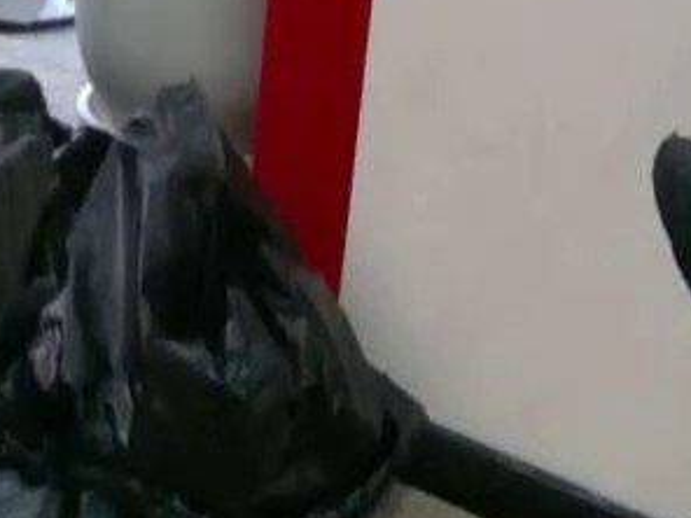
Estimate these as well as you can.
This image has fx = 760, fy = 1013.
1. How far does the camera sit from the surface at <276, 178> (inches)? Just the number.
33.1
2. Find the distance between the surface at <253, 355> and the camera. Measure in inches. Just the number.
21.0
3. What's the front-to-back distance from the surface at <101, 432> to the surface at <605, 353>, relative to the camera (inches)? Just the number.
3.4
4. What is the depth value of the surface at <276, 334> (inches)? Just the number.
21.9
